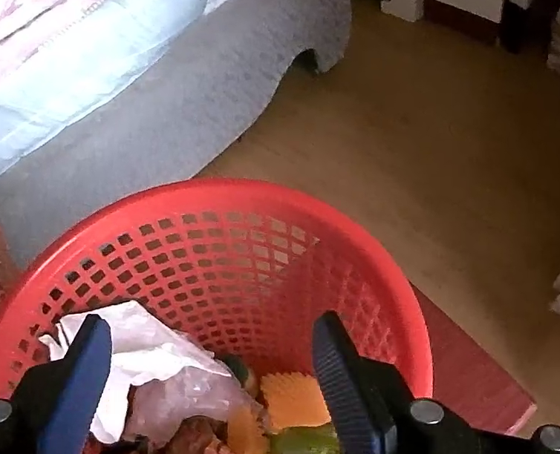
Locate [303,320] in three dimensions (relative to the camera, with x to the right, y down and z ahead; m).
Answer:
(0.015, 0.059, 0.284)

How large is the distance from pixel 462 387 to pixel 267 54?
84.3 centimetres

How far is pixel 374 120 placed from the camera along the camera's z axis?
1.073 m

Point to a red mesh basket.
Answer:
[217, 215]

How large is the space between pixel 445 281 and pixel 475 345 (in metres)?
0.464

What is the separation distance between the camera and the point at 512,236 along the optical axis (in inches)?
32.38

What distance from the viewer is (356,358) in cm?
9.7

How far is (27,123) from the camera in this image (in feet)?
2.410

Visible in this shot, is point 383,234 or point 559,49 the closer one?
point 383,234

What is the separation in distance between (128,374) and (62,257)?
7.2cm

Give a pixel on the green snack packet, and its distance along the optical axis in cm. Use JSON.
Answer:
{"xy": [306, 449], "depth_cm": 20.9}

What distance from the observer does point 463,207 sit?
2.896ft

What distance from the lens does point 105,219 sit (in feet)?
0.759

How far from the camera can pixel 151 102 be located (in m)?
0.827

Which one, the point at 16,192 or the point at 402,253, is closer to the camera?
the point at 16,192

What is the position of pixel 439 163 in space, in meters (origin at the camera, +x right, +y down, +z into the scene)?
(0.355, -0.136, 0.964)

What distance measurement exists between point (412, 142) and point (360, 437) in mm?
1007

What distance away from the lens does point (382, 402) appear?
83mm
